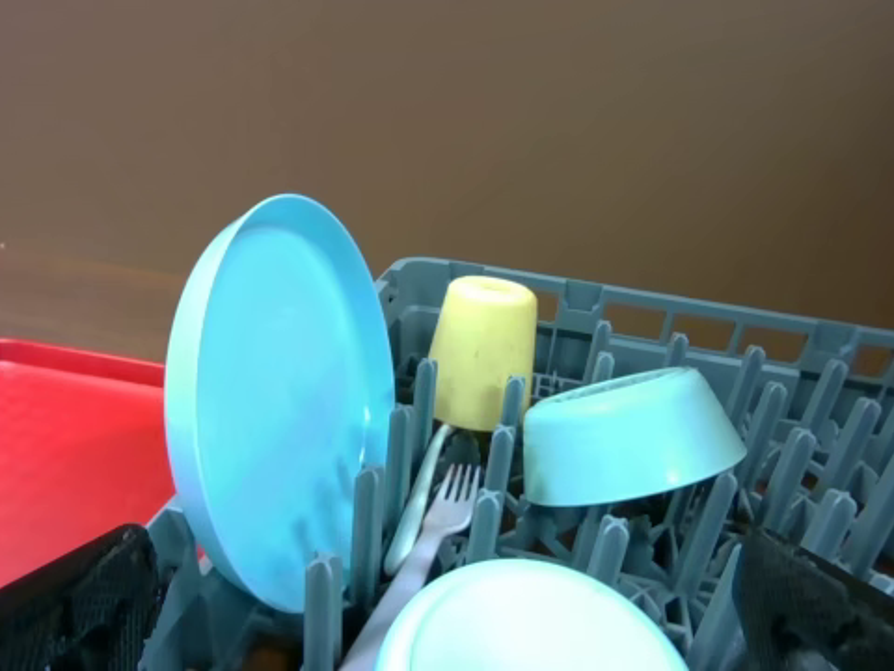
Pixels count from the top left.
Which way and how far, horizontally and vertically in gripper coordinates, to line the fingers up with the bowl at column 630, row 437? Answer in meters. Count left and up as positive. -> [-0.085, -0.088]
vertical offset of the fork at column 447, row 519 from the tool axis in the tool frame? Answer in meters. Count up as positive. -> -0.148
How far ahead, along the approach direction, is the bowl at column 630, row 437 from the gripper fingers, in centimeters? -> 16.3
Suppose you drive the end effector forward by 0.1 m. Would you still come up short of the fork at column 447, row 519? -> Yep.
